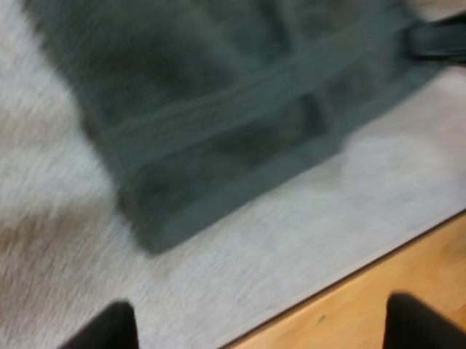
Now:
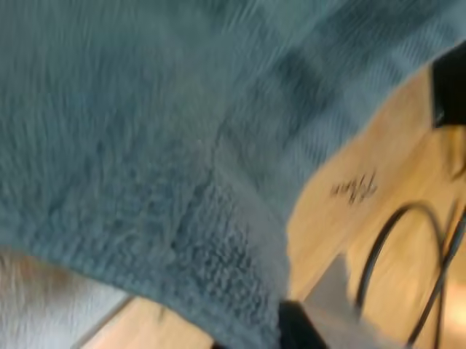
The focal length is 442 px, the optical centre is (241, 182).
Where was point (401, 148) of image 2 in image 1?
[454, 298]
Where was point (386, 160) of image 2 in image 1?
[439, 304]
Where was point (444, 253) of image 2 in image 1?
out of view
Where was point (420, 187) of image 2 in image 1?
out of view
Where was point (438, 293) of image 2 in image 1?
out of view
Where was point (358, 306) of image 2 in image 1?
out of view
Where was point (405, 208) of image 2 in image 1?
out of view
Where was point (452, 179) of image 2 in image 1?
out of view
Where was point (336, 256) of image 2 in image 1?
out of view
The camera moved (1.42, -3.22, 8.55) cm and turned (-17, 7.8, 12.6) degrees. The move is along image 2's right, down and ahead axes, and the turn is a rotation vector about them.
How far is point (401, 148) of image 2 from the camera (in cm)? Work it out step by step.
Match in image 1: (454, 298)
Lens distortion: small
Corrected for the turn = (454, 298) rotated by (17, -7.8, -12.6) degrees = (386, 123)
Parallax in y = 123 - 148 = -25 px
Pixels from centre = 123 - 182 = -59 px
Depth = (focal length · move down - pixels from centre · move ahead) / parallax = (442 · (-3.22) - (-59) · 8.55) / (-25) = (-1423.24 - (-504.45)) / (-25) = -918.79 / (-25) = 36.8 cm
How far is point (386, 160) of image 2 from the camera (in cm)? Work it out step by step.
Match in image 1: (439, 304)
Lens distortion: small
Corrected for the turn = (439, 304) rotated by (17, -7.8, -12.6) degrees = (373, 132)
Parallax in y = 132 - 160 = -28 px
Pixels from centre = 132 - 182 = -50 px
Depth = (focal length · move down - pixels from centre · move ahead) / parallax = (442 · (-3.22) - (-50) · 8.55) / (-28) = (-1423.24 - (-427.5)) / (-28) = -995.74 / (-28) = 35.6 cm
